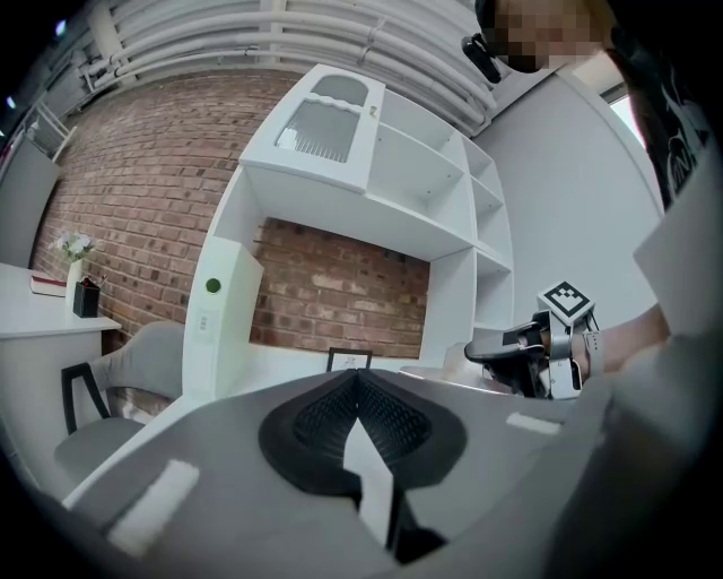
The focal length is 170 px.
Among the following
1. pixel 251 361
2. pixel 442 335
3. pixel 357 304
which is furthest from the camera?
pixel 357 304

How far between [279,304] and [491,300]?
87.6 cm

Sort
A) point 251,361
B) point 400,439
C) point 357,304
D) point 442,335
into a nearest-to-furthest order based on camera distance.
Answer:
point 400,439
point 251,361
point 442,335
point 357,304

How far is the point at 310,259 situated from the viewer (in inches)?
24.71

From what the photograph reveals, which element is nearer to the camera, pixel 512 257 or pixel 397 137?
pixel 397 137

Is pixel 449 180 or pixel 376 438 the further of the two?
pixel 449 180

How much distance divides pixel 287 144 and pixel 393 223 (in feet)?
1.149

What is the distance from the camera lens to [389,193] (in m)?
0.685

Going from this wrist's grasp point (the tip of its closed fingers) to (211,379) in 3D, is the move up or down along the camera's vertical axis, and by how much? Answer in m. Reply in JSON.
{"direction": "down", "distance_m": 0.115}

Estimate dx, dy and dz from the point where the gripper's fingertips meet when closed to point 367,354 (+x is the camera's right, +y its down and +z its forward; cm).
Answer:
(2.3, 18.2, 45.6)

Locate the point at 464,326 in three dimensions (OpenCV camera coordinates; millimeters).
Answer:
(334, 125, 479)

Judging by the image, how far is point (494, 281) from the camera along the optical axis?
25.44 inches

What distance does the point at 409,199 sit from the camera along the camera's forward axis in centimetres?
72.3

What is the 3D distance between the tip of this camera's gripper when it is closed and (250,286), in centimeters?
39.8

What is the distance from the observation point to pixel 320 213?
482mm

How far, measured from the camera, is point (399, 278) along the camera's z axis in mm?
748

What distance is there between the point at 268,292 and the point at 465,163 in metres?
0.954

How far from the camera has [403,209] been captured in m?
0.414

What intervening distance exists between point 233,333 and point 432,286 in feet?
2.251

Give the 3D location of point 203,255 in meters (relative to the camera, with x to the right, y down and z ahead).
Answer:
(-0.280, -0.057, 0.244)

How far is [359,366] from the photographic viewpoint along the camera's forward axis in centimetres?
55.0

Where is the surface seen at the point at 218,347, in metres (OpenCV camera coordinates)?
(-0.248, 0.108, 0.242)

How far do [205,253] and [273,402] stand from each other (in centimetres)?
31.9

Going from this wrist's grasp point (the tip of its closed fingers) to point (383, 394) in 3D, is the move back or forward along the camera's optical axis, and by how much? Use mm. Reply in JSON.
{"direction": "back", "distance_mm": 30}

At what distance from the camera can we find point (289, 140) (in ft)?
1.054

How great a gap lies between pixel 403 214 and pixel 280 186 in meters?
0.324
